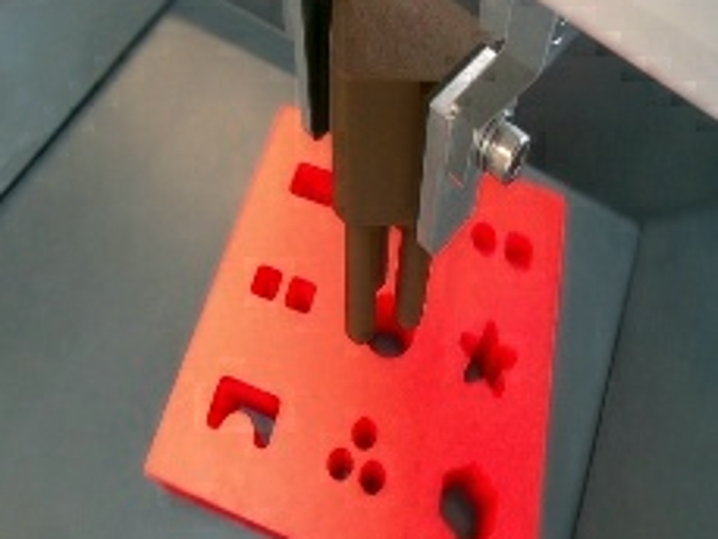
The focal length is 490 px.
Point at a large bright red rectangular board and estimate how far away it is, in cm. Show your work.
Position in the image: (418, 471)
Opposite edges: (212, 295), (546, 421)
Apparent size = √((546 - 212)² + (421 - 295)²) = 357 px
Actual size ≈ 22.6 cm
Distance = focal length × actual size / apparent size = 490 × 22.6 / 357 = 31.0 cm
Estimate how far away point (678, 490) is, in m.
0.293
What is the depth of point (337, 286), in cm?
33.7
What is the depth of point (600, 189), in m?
0.419
